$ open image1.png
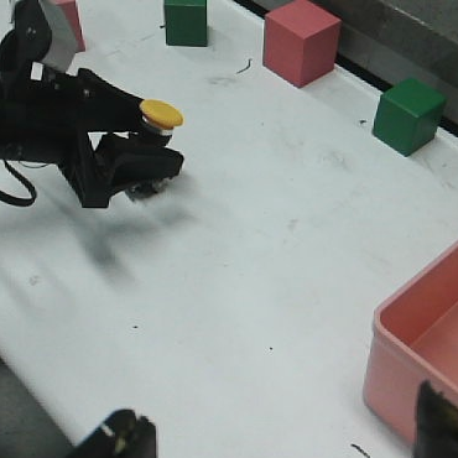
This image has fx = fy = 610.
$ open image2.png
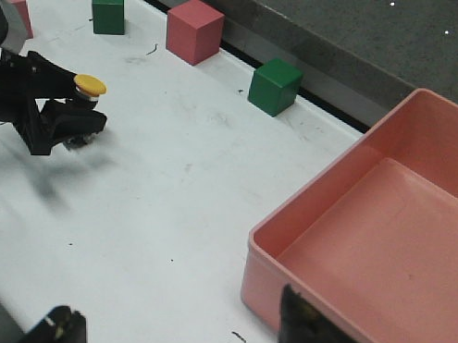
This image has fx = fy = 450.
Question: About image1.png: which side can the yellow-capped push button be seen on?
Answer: left

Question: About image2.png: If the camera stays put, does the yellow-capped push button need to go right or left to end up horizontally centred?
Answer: right

